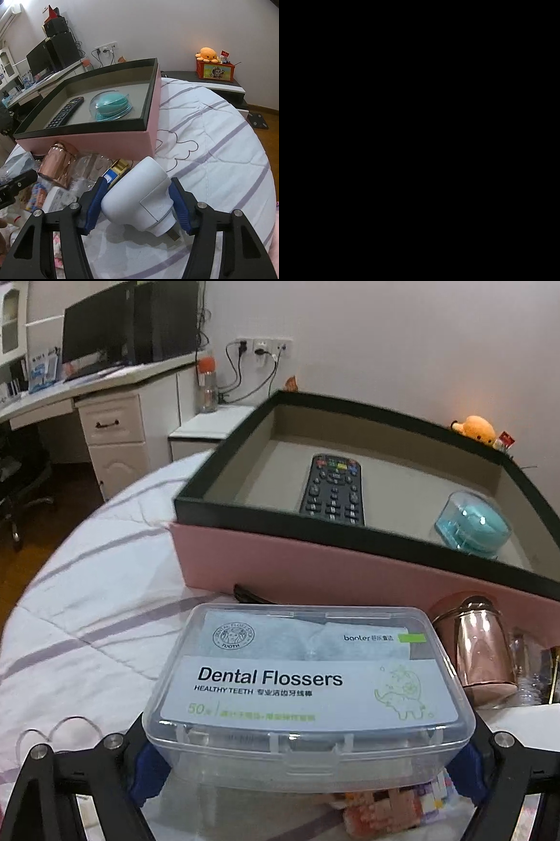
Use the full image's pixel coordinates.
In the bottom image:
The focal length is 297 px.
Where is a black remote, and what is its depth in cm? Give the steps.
Location: (334, 489)
Edges: (306, 482), (361, 494)
Size in the image = √((361 − 306)² + (494 − 482)²) = 56 px
Real size ≈ 4.2 cm
Distance = focal length × real size / size in the image = 297 × 4.2 / 56 = 22.3 cm
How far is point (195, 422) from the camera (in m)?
1.00
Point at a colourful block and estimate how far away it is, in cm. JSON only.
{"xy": [389, 810], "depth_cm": 8.7}
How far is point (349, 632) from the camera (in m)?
0.10
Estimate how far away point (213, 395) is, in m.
1.02
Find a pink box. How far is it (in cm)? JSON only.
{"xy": [360, 579], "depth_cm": 14.2}
